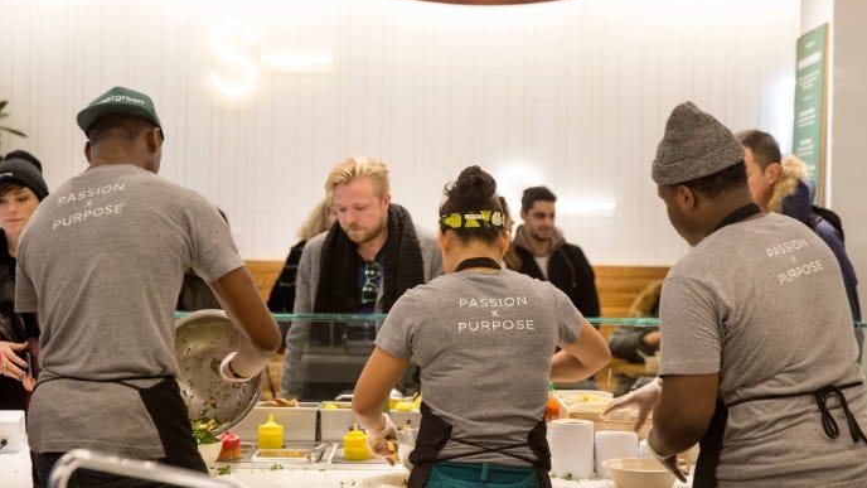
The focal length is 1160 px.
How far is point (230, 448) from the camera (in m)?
3.385
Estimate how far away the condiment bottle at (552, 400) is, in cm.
356.8
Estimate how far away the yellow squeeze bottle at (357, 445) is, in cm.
338.5
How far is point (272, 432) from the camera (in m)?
3.494
